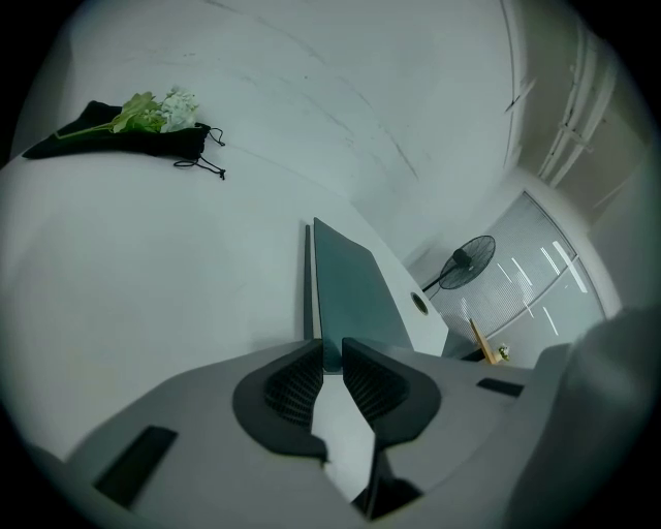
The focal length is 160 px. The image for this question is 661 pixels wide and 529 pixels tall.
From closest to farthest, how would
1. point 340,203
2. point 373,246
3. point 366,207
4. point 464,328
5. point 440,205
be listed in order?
point 373,246 < point 340,203 < point 366,207 < point 440,205 < point 464,328

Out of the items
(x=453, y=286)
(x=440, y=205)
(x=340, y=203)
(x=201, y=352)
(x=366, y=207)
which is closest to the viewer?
(x=201, y=352)

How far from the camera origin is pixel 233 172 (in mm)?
231

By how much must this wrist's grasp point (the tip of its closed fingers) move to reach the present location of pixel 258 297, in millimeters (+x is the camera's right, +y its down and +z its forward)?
(-68, -27, 14)

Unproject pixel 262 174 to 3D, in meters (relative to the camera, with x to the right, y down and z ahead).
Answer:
(-0.146, -0.199, 0.295)

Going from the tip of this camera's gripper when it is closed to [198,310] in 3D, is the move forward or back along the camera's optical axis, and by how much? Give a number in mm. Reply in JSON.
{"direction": "back", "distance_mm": 24}

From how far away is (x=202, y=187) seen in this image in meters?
0.159

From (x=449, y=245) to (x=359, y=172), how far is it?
5.255ft

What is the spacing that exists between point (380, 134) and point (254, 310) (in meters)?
0.648

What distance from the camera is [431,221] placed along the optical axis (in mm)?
1191

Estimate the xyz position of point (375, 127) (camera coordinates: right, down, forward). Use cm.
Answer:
(15.3, -47.1, 41.7)

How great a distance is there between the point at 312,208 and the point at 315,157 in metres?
0.244

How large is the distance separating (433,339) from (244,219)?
398 mm

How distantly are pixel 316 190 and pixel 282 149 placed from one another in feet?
0.521

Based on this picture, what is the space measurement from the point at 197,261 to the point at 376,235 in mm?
524

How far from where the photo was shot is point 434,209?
1.038 meters

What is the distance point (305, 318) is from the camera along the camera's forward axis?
132 mm

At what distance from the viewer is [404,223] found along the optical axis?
3.331ft

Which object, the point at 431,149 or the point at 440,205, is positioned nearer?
the point at 431,149

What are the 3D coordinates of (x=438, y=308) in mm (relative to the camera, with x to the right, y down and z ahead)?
(1538, 605, 1930)

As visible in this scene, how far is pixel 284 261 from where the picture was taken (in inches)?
6.68

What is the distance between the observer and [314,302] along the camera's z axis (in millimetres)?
142

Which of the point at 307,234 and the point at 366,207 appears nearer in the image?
the point at 307,234

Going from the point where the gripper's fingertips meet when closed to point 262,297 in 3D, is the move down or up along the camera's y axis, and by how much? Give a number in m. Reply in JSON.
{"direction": "up", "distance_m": 0.027}

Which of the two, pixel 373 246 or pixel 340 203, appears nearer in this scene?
pixel 373 246

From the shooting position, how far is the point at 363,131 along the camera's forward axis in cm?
41.8

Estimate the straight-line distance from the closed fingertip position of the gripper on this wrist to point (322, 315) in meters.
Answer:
0.030
